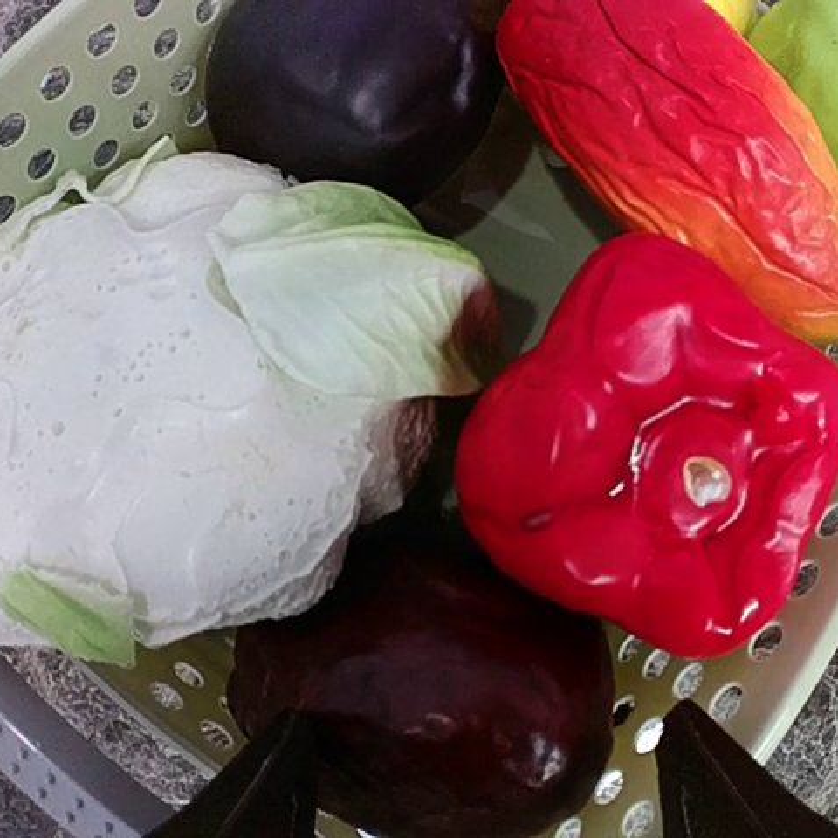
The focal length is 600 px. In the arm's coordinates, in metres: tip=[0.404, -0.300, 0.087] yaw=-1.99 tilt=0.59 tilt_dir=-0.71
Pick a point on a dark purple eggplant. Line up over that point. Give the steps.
Dark purple eggplant: at (453, 693)
Going straight down, the gripper lands at: (490, 738)
Offset right in the image ≈ -0.006 m
Offset up in the image ≈ 0.009 m
Image right, in the arm's axes = (cos(yaw), sin(yaw)) = (cos(-1.99), sin(-1.99)) = (-0.407, -0.913)
Image up, in the arm's axes = (-sin(yaw), cos(yaw)) = (0.913, -0.407)
Move = offset right × image right + offset up × image up = -0.006 × (-0.407, -0.913) + 0.009 × (0.913, -0.407) = (0.011, 0.002) m
Goal = tip + move = (0.404, -0.300) + (0.011, 0.002) = (0.415, -0.298) m
Distance to move = √(0.011² + 0.002²) = 0.011 m
Already lined up (within 0.02 m)? 0.011 < 0.02, so yes
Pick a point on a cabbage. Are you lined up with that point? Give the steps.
Cabbage: at (283, 348)
Going straight down, the gripper lands at: (490, 738)
Offset right in the image ≈ -0.033 m
Offset up in the image ≈ 0.065 m
Image right, in the arm's axes = (cos(yaw), sin(yaw)) = (cos(-1.99), sin(-1.99)) = (-0.407, -0.913)
Image up, in the arm's axes = (-sin(yaw), cos(yaw)) = (0.913, -0.407)
Move = offset right × image right + offset up × image up = -0.033 × (-0.407, -0.913) + 0.065 × (0.913, -0.407) = (0.073, 0.004) m
Goal = tip + move = (0.404, -0.300) + (0.073, 0.004) = (0.477, -0.296) m
Distance to move = √(0.073² + 0.004²) = 0.073 m
Lined up (within 0.02 m)? 0.073 ≥ 0.02, so no
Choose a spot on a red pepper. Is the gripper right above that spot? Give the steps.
Red pepper: at (648, 467)
Going straight down, the gripper lands at: (490, 738)
Offset right in the image ≈ 0.024 m
Offset up in the image ≈ 0.046 m
Image right, in the arm's axes = (cos(yaw), sin(yaw)) = (cos(-1.99), sin(-1.99)) = (-0.407, -0.913)
Image up, in the arm's axes = (-sin(yaw), cos(yaw)) = (0.913, -0.407)
Move = offset right × image right + offset up × image up = 0.024 × (-0.407, -0.913) + 0.046 × (0.913, -0.407) = (0.032, -0.041) m
Goal = tip + move = (0.404, -0.300) + (0.032, -0.041) = (0.436, -0.341) m
Distance to move = √(0.032² + (-0.041)²) = 0.052 m
Lined up (within 0.02 m)? 0.052 ≥ 0.02, so no
